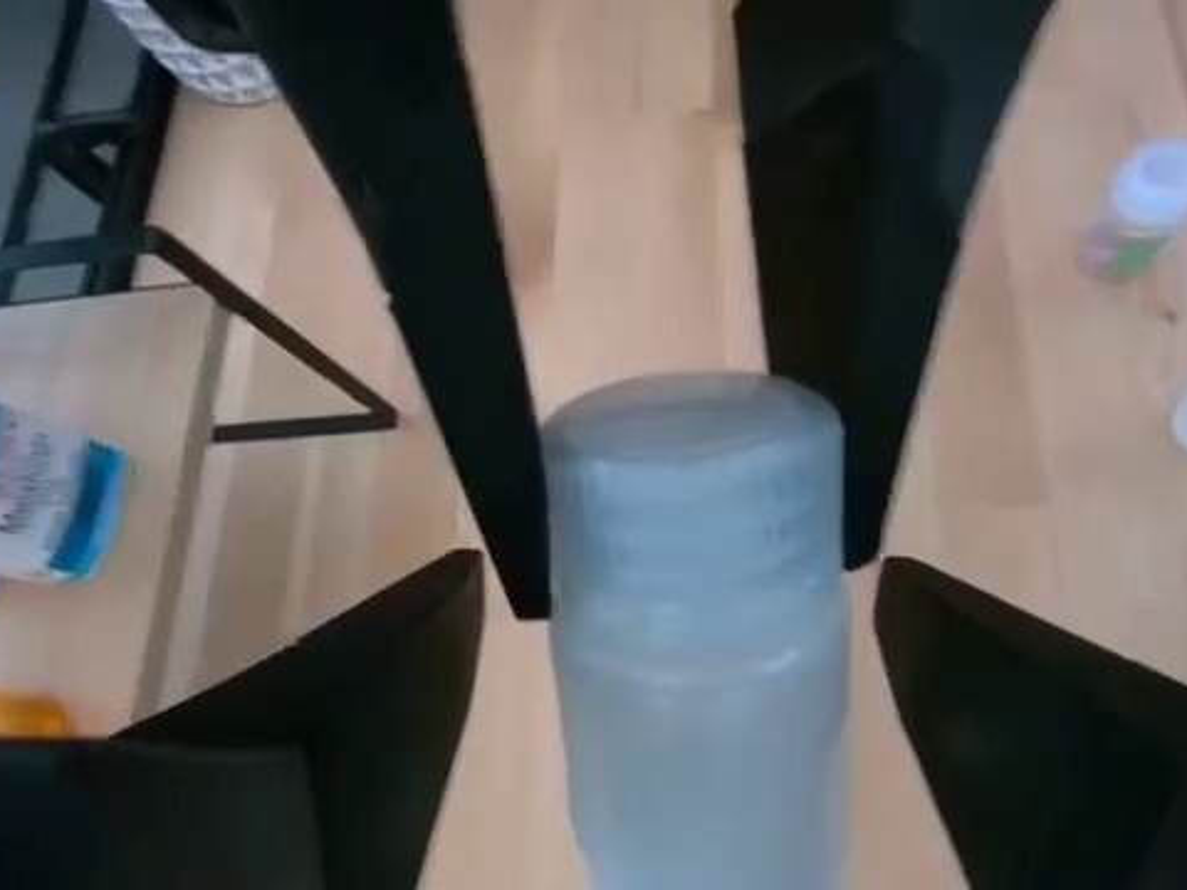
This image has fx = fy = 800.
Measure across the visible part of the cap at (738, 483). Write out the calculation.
Actual size ≈ 2.9 cm
Edges: (551, 492), (843, 479)
Apparent size = sqrt((843 - 551)^2 + (492 - 479)^2) = 292 px
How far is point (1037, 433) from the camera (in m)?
0.36
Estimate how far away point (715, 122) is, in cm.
46.0
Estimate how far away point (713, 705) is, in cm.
7.6
